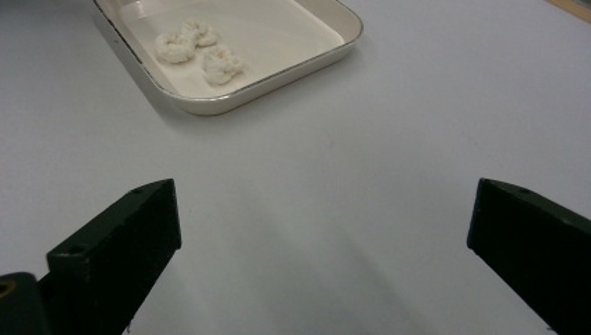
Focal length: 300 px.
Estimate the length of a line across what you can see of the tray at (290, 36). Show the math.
Actual size ≈ 14.6 cm
Edge pixels: (120, 57), (342, 57)
Size in the image = 342 − 120 = 222 px
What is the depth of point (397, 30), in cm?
25.0
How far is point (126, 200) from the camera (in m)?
0.074
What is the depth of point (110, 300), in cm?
6.0
